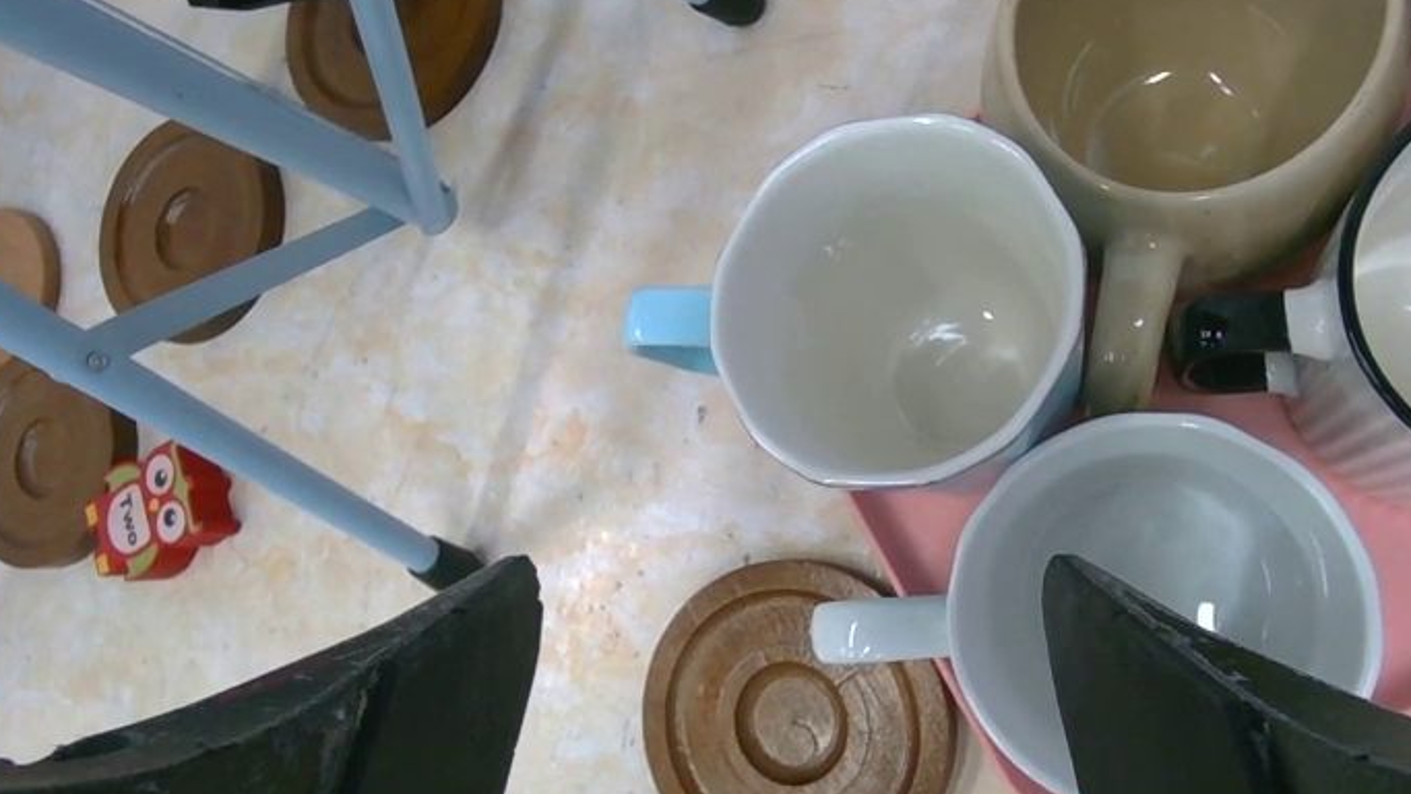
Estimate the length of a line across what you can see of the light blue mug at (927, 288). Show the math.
Actual span ~ 8.2 cm
Edge pixels: (757, 440), (1047, 182)
Span in pixels = sqrt((1047 - 757)**2 + (440 - 182)**2) = 388 px
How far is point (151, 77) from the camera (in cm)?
24.4
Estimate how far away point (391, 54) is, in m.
0.27
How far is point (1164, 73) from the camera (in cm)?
26.6
